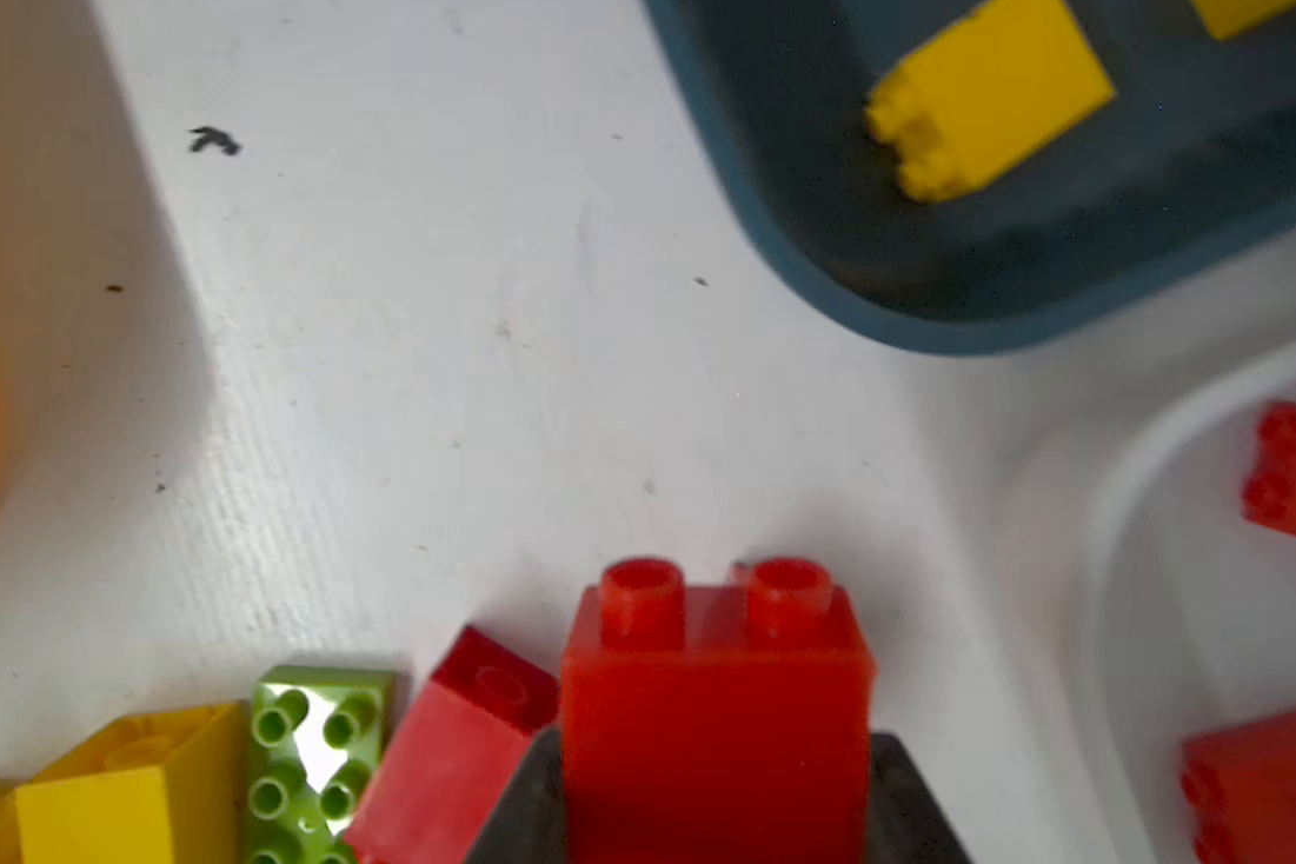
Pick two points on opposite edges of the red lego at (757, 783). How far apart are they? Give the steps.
True span ~ 3.1 cm
Opposite edges: (564, 782), (868, 785)
Span in the image = sqrt((868 - 564)**2 + (785 - 782)**2) = 304 px
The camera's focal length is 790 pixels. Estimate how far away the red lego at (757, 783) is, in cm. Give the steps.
Depth = focal length * true span / span in the image = 790 * 3.1 / 304 = 8.1 cm
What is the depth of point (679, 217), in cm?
21.1
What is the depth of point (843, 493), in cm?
21.2
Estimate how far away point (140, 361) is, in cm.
20.4
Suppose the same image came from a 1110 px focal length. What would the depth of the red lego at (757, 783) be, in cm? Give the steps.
Depth = focal length * true span / span in the image = 1110 * 3.1 / 304 = 11.3 cm
